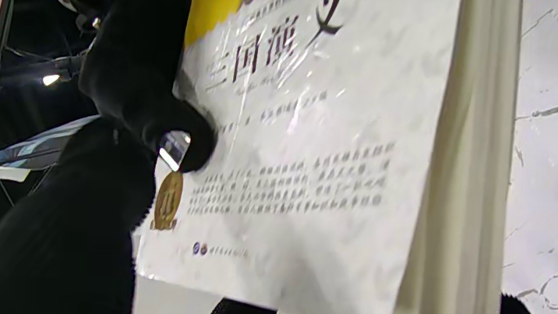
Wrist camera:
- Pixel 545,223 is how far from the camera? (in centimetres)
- The range from the camera to pixel 545,223 is 27.0 cm.
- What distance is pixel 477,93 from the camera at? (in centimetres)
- Seen from the camera, pixel 477,93 lies at a depth of 7.6 cm.
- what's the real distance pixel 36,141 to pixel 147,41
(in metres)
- Straight-line distance, pixel 36,141 to pixel 147,41: 1.792 m.
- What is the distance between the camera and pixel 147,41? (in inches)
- In camera coordinates, pixel 147,41 has a depth of 8.1 in.
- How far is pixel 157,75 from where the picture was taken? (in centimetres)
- In this image, the depth of pixel 157,75 is roughly 19.5 cm.
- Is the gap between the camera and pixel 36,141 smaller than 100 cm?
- No.
